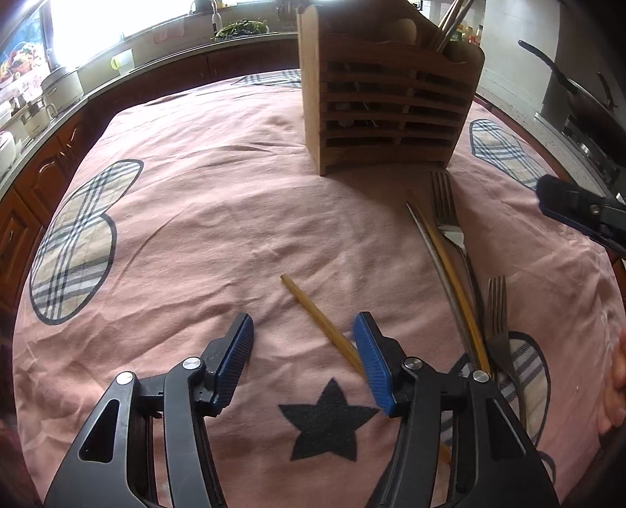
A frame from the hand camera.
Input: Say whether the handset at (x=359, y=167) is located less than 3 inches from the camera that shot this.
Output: I can't spot any handset.
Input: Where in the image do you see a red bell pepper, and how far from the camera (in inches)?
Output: No red bell pepper in view, so I can't say.
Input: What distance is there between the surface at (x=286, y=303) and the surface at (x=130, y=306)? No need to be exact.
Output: 4 inches
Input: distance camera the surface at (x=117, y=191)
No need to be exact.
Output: 7 inches
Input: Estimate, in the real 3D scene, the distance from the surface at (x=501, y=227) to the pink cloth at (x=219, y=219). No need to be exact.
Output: 9 inches
